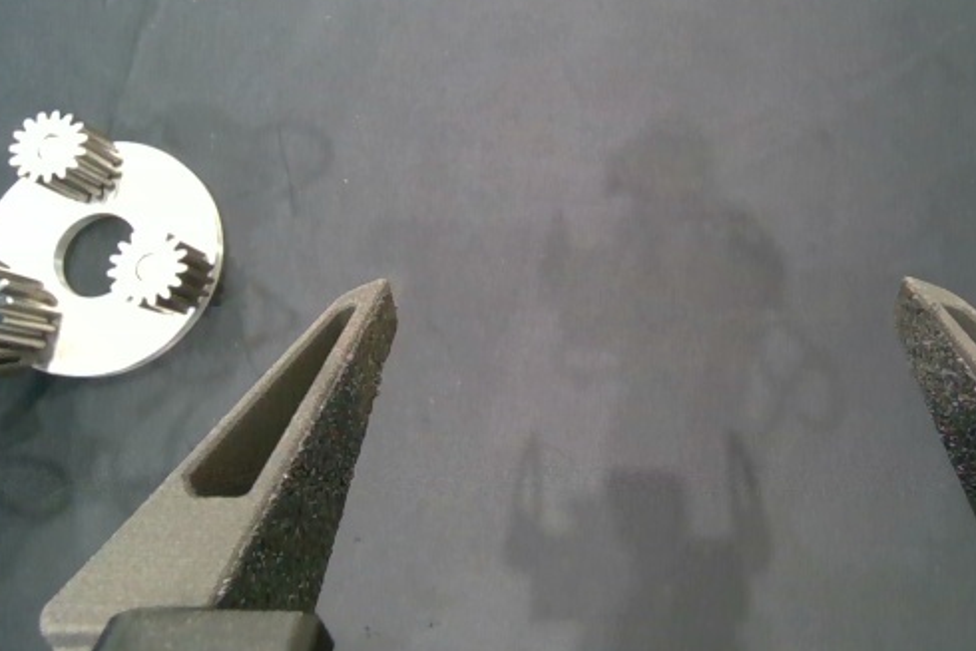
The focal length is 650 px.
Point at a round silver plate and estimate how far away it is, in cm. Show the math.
Location: (112, 335)
Edges: (48, 288), (214, 205)
Span in the image = sqrt((214 - 48)^2 + (288 - 205)^2) = 186 px
Actual span: about 10.1 cm
Distance = focal length * actual span / span in the image = 650 * 10.1 / 186 = 35.3 cm
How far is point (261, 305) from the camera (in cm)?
36.2
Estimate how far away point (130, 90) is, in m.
0.392
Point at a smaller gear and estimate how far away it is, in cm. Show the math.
Location: (162, 269)
Edges: (151, 307), (172, 234)
Span in the image = sqrt((172 - 151)^2 + (307 - 234)^2) = 76 px
Actual span: about 4.0 cm
Distance = focal length * actual span / span in the image = 650 * 4.0 / 76 = 34.2 cm
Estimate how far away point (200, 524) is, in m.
0.074
